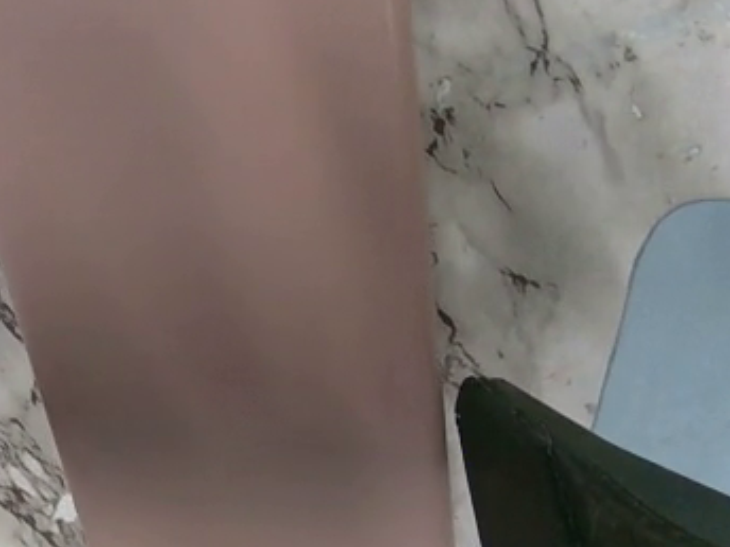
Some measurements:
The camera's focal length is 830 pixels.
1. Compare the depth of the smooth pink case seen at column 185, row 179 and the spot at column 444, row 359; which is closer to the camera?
the smooth pink case seen at column 185, row 179
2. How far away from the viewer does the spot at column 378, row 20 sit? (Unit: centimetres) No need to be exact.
around 12 cm
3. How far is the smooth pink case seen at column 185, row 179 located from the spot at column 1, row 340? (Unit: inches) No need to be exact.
around 3 in
